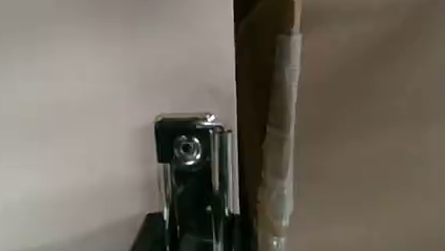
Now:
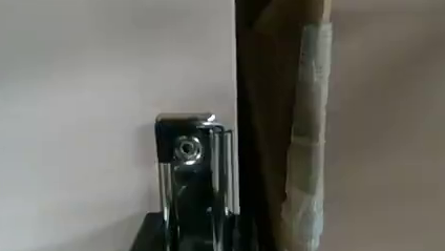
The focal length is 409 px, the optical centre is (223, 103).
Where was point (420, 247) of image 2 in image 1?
[389, 223]
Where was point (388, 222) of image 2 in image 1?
[359, 200]
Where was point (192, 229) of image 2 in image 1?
moved
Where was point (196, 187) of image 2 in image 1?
moved
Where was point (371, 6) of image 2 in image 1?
[341, 0]
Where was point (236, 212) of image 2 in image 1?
on the gripper
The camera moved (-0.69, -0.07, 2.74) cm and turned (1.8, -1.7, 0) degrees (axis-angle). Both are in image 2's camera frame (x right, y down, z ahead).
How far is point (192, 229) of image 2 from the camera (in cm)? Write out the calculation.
Same point in image 1: it moved, so can't triangulate
Estimated depth ≈ 14.2 cm
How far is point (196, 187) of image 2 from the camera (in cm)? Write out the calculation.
Same point in image 1: it moved, so can't triangulate
Estimated depth ≈ 14.0 cm
